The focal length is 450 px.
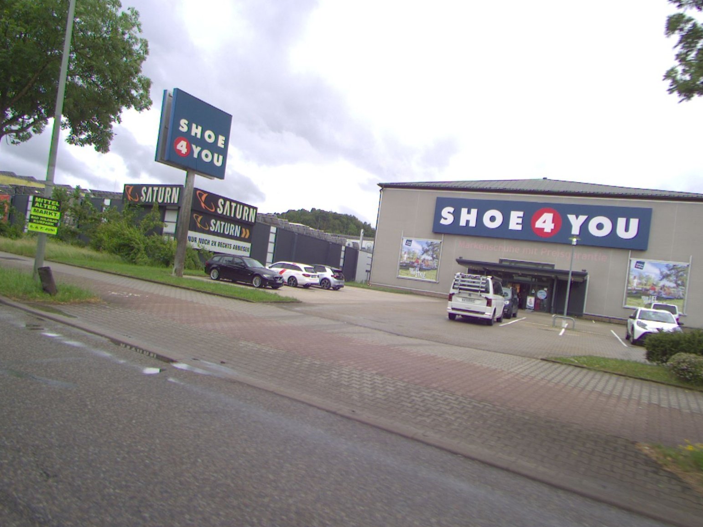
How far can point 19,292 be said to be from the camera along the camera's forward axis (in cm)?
1094

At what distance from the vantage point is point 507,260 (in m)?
39.4

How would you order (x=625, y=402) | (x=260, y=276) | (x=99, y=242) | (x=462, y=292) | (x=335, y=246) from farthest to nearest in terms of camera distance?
(x=335, y=246) → (x=99, y=242) → (x=260, y=276) → (x=462, y=292) → (x=625, y=402)

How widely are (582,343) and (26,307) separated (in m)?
16.4

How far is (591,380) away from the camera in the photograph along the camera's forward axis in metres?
8.28

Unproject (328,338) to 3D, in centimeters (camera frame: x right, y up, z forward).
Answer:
(-50, -160, 993)

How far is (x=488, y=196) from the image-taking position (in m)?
40.9

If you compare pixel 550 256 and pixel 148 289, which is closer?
pixel 148 289

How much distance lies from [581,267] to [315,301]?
1051 inches

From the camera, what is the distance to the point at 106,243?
28.5 metres

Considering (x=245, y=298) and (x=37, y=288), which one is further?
(x=245, y=298)

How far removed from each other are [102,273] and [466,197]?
3101 cm

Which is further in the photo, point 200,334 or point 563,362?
point 563,362

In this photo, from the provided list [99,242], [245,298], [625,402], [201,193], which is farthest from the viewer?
[201,193]

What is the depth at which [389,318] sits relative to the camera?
16.2 m

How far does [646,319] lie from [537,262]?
21.1 meters

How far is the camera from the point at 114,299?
12.3 meters

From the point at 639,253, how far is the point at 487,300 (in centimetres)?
2469

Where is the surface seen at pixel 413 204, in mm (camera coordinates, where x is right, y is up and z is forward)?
(6233, 5564, 44210)

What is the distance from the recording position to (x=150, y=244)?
1164 inches

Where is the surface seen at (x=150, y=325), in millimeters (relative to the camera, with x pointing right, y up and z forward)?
(-4002, -1210, 9280)

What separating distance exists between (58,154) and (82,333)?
20.6 feet

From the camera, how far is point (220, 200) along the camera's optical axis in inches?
1534
